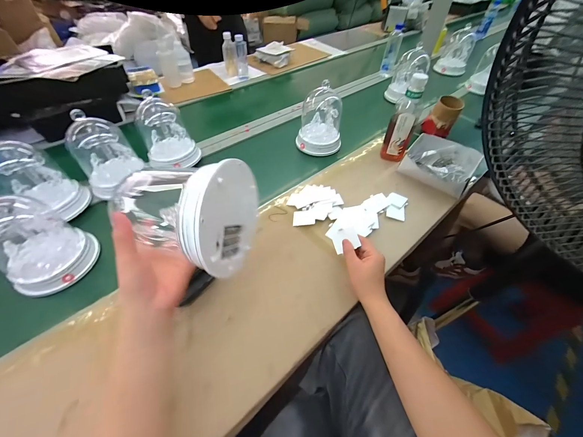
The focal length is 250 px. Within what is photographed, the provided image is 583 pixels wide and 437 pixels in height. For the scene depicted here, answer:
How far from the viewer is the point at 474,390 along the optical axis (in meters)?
0.668

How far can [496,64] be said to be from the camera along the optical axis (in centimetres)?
24.3

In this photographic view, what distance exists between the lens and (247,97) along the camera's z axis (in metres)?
1.428

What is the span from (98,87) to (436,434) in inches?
56.69

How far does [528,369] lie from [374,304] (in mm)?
1207

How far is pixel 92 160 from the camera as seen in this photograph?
647 millimetres

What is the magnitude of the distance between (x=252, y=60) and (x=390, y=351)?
5.332ft

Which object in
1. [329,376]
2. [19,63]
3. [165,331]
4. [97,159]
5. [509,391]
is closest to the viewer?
[165,331]

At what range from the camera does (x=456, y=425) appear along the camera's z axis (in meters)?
0.305

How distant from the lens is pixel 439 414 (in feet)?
1.053

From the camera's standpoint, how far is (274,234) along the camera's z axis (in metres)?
0.613

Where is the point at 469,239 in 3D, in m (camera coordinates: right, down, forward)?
(0.738, 0.088, 1.020)

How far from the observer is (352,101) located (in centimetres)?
156.4

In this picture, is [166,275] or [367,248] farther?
[367,248]

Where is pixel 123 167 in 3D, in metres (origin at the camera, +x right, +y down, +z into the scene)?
(-0.474, -0.143, 0.695)

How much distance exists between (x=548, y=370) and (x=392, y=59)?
1589mm

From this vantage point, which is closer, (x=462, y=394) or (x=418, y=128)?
(x=462, y=394)

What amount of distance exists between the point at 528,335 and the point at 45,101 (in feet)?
7.186

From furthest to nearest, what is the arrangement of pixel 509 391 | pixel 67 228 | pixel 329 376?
pixel 509 391 > pixel 67 228 > pixel 329 376

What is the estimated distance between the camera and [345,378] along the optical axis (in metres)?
0.458

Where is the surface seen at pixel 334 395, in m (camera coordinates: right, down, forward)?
(0.085, 0.348, 0.484)

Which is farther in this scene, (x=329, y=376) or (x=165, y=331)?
(x=329, y=376)

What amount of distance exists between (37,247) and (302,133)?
2.445 feet
